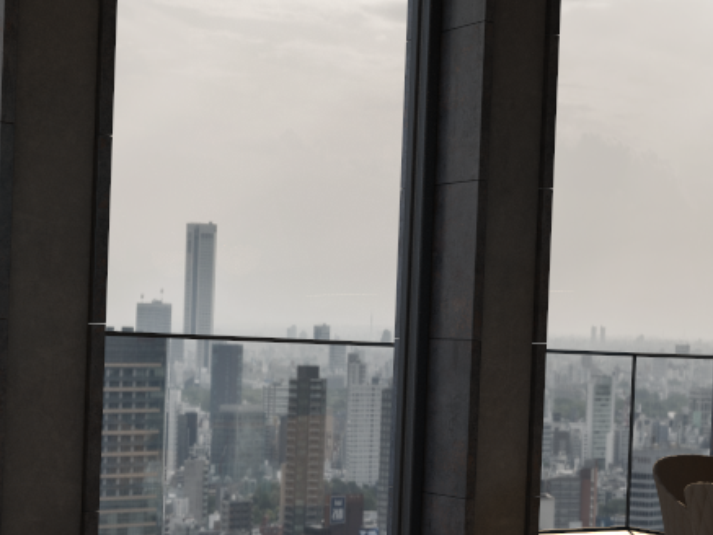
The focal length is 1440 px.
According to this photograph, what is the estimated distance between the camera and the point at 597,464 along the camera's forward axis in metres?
6.26

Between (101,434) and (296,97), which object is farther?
(296,97)

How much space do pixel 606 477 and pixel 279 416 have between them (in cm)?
172

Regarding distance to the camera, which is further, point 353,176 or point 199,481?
point 353,176

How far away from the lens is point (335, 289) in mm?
5468

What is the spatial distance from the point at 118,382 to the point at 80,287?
50 centimetres

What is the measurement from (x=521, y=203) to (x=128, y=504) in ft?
6.33

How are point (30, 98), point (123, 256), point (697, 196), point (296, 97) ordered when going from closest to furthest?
point (30, 98) → point (123, 256) → point (296, 97) → point (697, 196)

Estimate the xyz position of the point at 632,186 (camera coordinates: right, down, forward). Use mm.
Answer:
(1192, -344, 6412)

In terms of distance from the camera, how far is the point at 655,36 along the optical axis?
6.51 meters

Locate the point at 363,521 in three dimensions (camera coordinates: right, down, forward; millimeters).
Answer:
(26, 978, 5516)

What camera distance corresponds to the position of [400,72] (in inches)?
223

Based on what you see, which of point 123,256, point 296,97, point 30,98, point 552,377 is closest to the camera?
point 30,98

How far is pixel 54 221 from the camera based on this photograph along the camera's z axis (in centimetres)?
450

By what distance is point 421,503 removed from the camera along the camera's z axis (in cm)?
564

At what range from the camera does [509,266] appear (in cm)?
563

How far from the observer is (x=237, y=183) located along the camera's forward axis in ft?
17.1

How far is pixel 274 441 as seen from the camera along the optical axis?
5.29 meters

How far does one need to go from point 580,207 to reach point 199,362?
1959mm

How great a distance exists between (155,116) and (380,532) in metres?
1.83

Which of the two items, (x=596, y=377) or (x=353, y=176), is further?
(x=596, y=377)

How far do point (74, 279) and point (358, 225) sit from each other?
1.36 metres

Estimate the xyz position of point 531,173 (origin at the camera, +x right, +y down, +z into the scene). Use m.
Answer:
(0.67, -0.36, 5.70)
